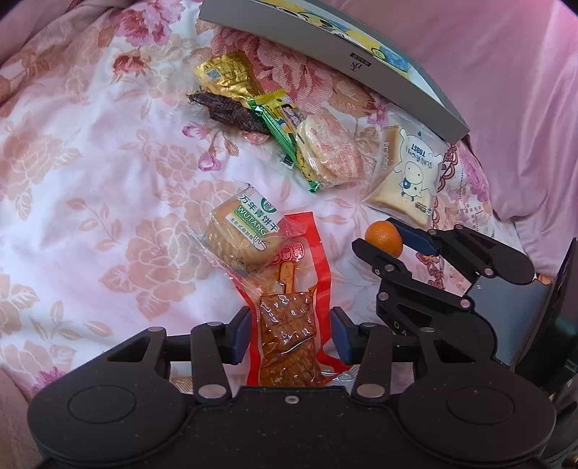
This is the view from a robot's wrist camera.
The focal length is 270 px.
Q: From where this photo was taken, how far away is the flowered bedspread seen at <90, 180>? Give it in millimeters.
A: About 148mm.
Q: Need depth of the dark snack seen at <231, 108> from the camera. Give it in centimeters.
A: About 21.4cm.
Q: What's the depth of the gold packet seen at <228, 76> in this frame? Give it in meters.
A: About 0.226m.
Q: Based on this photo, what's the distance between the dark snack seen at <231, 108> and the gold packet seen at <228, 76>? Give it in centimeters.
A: About 5.0cm.
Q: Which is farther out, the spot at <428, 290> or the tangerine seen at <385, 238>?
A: The tangerine seen at <385, 238>.
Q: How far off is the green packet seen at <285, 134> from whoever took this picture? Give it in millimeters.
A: About 228mm.
